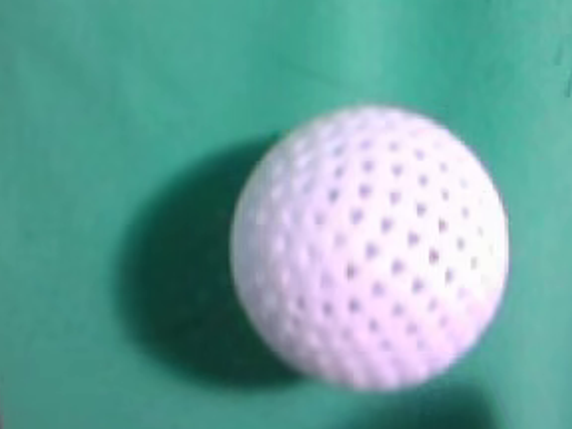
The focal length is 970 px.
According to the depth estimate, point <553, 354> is 16.5 cm from the camera.
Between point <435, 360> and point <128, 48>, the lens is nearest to point <435, 360>.
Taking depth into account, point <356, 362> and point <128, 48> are 6.7 cm apart.
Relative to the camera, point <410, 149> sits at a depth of 13.2 cm.
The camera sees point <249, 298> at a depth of 13.9 cm.
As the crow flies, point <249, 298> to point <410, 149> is 3.1 cm.
